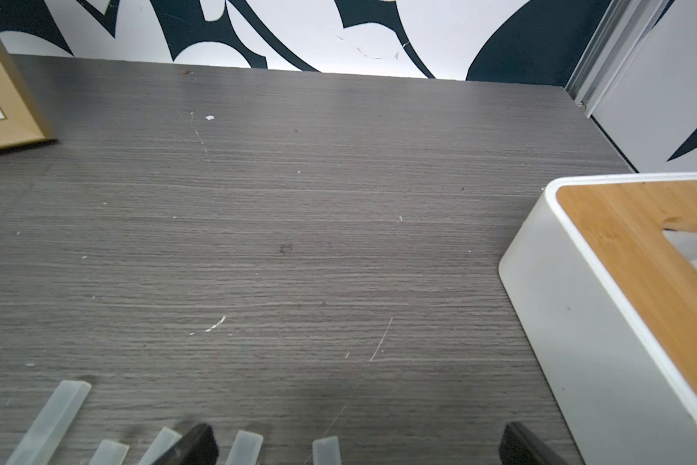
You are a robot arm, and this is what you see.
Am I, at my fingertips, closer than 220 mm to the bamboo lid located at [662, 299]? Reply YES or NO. YES.
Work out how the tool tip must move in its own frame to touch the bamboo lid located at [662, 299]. Right: 120 mm, then up: 24 mm, then forward: 40 mm.
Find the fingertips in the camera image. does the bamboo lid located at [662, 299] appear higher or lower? Higher.
